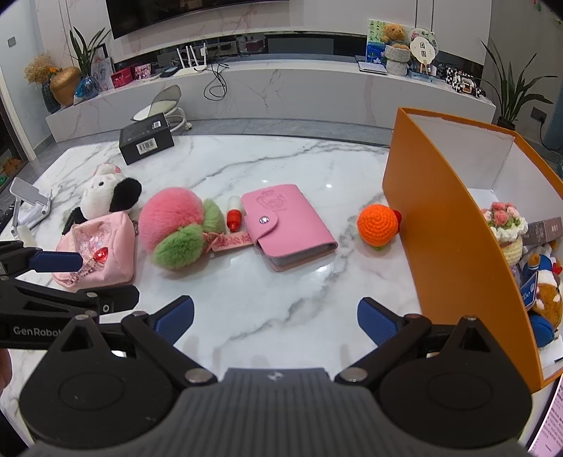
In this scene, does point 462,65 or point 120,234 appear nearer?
point 120,234

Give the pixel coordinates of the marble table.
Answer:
[281,168]

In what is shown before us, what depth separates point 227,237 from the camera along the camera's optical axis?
28.0 cm

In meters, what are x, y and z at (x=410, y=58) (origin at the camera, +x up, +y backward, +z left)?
(0.976, -1.055, -0.729)

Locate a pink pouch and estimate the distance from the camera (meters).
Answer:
(96, 248), 0.254 meters

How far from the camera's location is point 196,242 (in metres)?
0.244

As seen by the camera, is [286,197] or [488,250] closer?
[488,250]

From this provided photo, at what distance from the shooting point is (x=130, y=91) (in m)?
1.354

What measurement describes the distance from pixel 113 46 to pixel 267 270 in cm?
217.3

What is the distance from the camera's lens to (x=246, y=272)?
262 mm

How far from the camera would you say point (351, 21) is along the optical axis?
3.485 feet

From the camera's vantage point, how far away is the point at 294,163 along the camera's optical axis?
38.1 cm

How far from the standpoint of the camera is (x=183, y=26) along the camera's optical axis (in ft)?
3.956

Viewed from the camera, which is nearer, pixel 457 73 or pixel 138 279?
pixel 138 279

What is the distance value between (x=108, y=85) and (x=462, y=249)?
230.1cm

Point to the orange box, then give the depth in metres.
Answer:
(447, 225), 0.177 metres

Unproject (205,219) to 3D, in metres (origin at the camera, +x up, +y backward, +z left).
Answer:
(0.018, -0.264, 0.074)

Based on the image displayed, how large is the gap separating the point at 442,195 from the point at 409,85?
1275mm

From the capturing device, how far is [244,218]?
0.286m

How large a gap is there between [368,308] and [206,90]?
1548 millimetres
